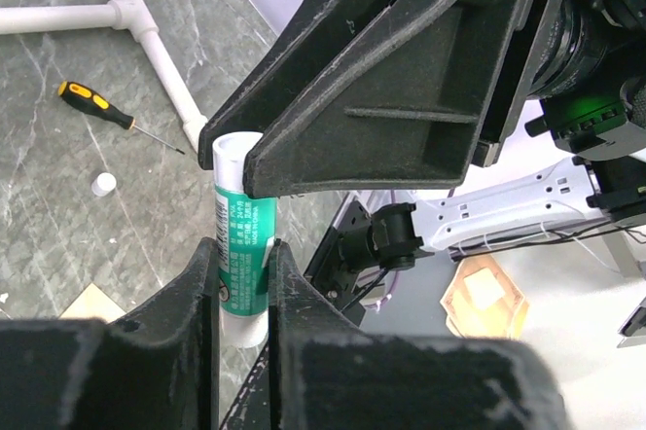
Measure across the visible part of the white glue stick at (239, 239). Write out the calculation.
Actual size ≈ 1.8 cm
Endpoints: (216, 241), (274, 238)
Size in pixels = √((274 - 216)² + (241 - 238)²) = 58 px
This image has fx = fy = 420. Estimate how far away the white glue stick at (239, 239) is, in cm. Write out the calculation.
Distance = focal length · actual size / size in pixels = 420 · 1.8 / 58 = 13.0 cm
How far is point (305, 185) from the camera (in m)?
0.121
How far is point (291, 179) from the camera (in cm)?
11.7
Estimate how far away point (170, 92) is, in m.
0.539
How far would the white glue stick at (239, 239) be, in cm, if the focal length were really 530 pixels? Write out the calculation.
Distance = focal length · actual size / size in pixels = 530 · 1.8 / 58 = 16.4 cm
